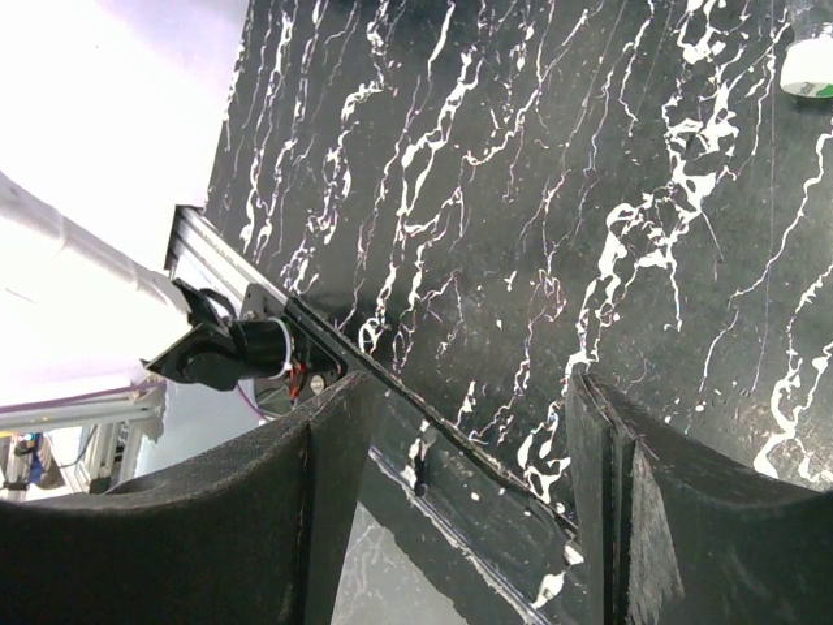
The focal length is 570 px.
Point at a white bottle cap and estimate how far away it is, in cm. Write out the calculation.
Position in the image: (821, 59)
Edges: (819, 38), (819, 97)
Size in the image = 97 − 38 = 59 px
Physical size ≈ 2.7 cm
Depth = focal length × physical size ÷ size in the image = 570 × 2.7 ÷ 59 = 26.1 cm
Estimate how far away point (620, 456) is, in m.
0.089
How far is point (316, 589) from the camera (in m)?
0.102
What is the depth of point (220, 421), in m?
0.713
